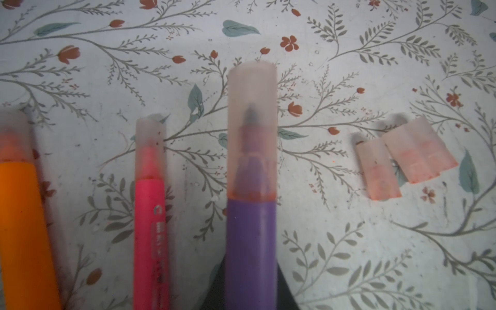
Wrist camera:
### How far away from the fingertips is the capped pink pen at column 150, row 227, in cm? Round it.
5 centimeters

